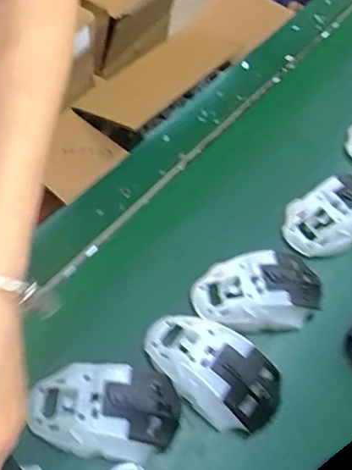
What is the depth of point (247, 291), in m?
0.46
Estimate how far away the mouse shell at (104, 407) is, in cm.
40.5
